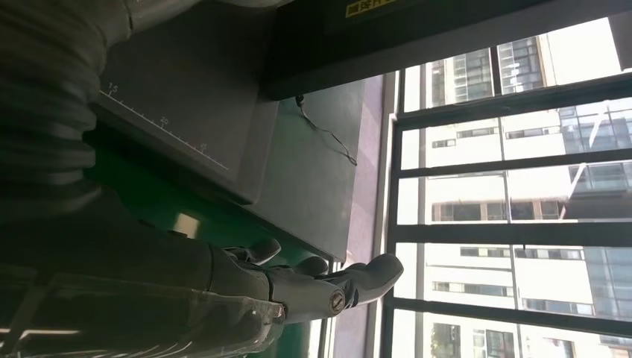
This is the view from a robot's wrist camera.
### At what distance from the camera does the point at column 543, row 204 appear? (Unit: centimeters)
Estimated at 207.0 cm.

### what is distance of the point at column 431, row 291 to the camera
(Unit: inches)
Roughly 86.8 in.

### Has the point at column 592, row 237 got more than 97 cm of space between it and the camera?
yes

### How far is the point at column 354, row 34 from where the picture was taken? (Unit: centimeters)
The depth is 34.2 cm.

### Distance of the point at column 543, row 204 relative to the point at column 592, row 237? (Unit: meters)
They're about 0.308 m apart.

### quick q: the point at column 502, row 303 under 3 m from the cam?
yes

